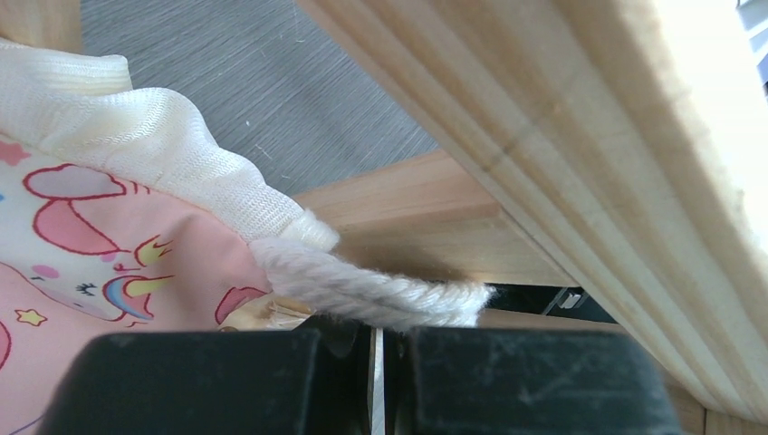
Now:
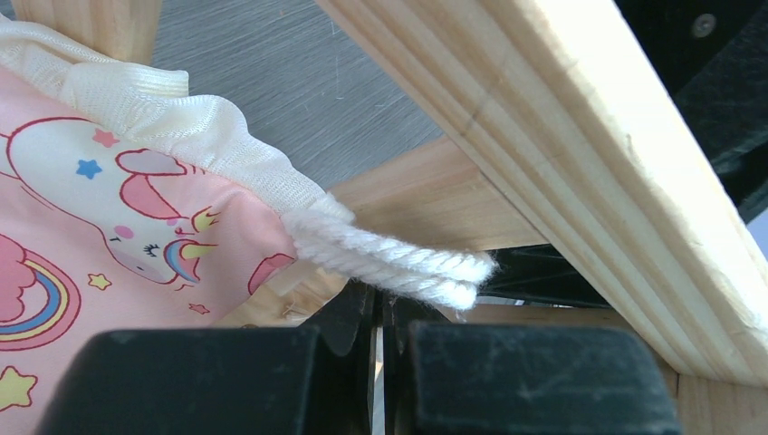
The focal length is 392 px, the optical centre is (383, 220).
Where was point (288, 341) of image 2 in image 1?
on the gripper
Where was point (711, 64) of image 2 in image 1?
moved
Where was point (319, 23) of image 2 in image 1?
out of view
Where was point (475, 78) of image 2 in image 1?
moved
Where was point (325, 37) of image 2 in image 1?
out of view
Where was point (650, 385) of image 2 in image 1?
on the gripper
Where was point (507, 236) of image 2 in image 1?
moved
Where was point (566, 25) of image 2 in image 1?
moved
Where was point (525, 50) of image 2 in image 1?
moved
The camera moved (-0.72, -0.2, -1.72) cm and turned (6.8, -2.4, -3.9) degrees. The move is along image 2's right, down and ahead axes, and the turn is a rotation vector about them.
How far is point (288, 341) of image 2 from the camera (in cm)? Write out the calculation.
Match in image 1: it moves with the camera, so can't triangulate
Depth ~ 3.4 cm
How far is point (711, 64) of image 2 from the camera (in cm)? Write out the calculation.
Match in image 1: it moved, so can't triangulate
Depth ~ 8.6 cm
